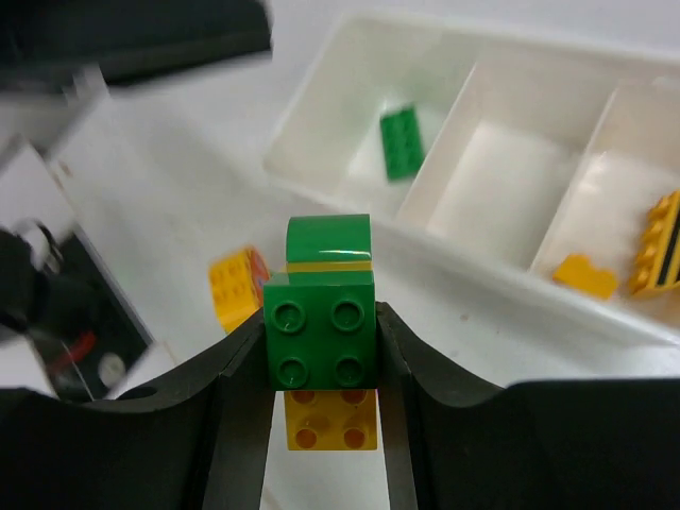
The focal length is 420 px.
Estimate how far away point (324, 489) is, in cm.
30.4
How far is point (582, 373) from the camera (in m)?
0.27
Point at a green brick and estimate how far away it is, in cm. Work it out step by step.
Pixel: (320, 313)
Edges: (267, 332), (376, 329)
Size in the image = √((376 − 267)² + (332 − 329)²) = 109 px
Real size ≈ 3.1 cm
Depth = focal length × real size ÷ size in the image = 420 × 3.1 ÷ 109 = 11.9 cm
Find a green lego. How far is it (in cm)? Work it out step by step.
Pixel: (402, 146)
Edges: (382, 146), (419, 141)
Size in the image = √((419 − 382)² + (146 − 141)²) = 37 px
Real size ≈ 3.1 cm
Depth = focal length × real size ÷ size in the image = 420 × 3.1 ÷ 37 = 35.2 cm
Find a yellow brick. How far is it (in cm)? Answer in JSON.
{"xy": [324, 420], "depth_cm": 13.5}
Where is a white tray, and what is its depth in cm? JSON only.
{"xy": [550, 140], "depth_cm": 31.1}
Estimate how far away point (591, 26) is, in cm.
32.8
